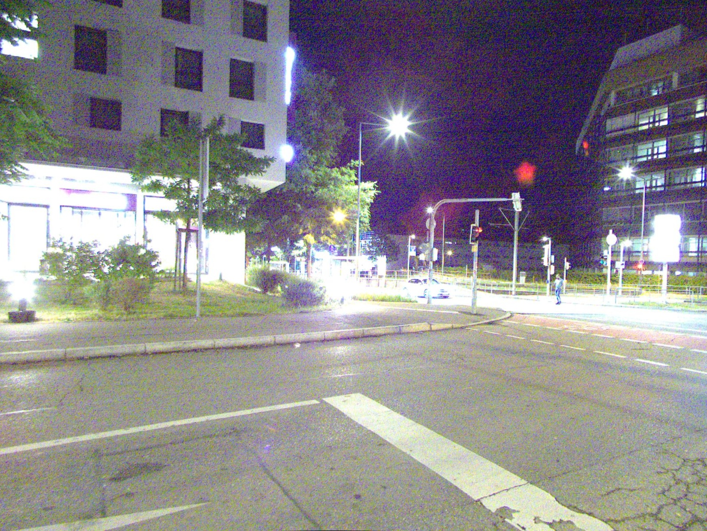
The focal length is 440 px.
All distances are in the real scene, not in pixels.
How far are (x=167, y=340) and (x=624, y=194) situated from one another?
64375 millimetres

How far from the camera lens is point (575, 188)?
81.5 metres

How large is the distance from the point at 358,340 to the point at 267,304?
4.09m

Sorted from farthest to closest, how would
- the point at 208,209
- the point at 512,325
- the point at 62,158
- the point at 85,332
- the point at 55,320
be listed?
the point at 62,158 > the point at 208,209 > the point at 512,325 > the point at 55,320 > the point at 85,332

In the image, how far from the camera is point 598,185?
6034 cm

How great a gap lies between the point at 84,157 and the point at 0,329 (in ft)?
36.2

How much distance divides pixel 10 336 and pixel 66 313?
2045 mm

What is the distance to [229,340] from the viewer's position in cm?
740

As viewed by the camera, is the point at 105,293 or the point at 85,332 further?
the point at 105,293

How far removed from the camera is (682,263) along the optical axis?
52.8 metres

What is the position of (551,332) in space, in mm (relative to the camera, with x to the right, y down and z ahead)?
(4668, 1517, 10467)

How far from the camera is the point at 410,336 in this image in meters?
9.01

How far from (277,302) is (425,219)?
12222mm

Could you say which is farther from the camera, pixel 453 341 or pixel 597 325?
pixel 597 325

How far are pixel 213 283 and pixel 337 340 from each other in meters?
9.46

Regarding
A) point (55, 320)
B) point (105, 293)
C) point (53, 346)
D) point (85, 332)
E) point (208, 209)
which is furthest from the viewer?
point (208, 209)

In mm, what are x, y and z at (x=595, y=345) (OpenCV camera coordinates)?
(4776, 1521, 8805)

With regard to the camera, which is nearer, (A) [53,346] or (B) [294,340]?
(A) [53,346]

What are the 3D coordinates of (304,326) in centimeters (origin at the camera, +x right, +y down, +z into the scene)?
(-101, 119, 875)

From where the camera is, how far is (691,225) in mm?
51910

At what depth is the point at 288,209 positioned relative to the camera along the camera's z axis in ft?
106

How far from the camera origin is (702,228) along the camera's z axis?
167 feet

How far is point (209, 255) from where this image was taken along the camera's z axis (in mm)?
20575
